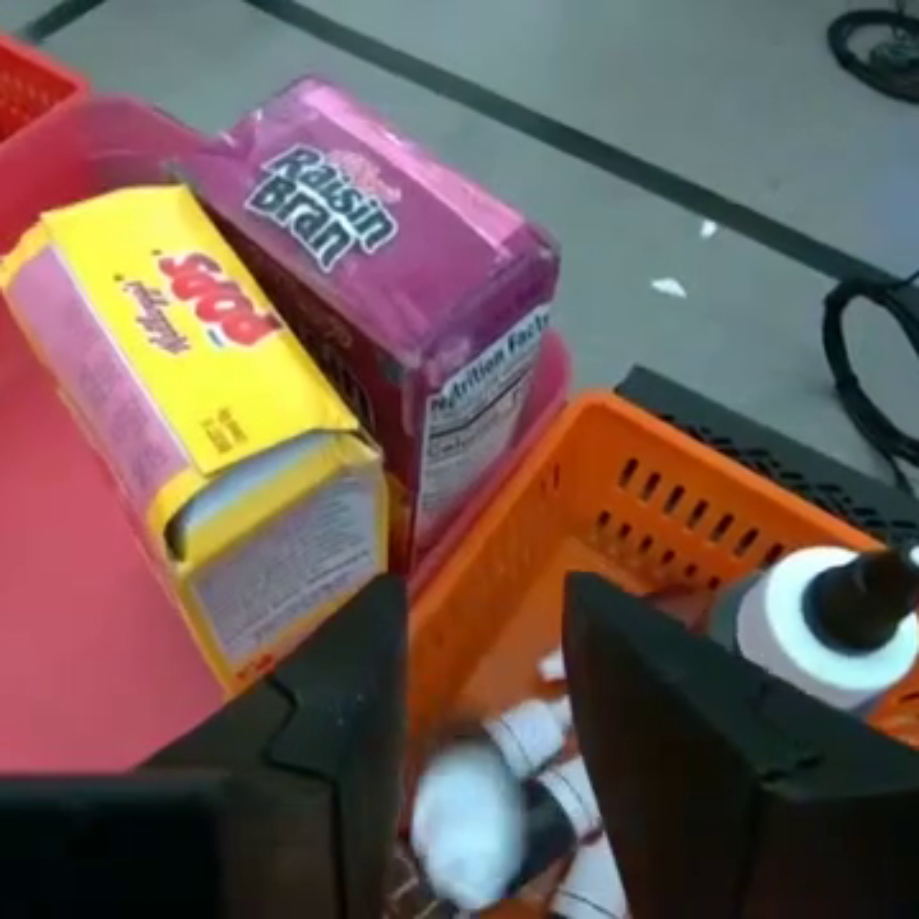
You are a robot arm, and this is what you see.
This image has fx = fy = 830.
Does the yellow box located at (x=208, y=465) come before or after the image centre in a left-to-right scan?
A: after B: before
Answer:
B: before
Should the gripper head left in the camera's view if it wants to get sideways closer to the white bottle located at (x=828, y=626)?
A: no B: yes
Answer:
A: no
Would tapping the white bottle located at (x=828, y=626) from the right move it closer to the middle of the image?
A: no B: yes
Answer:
B: yes
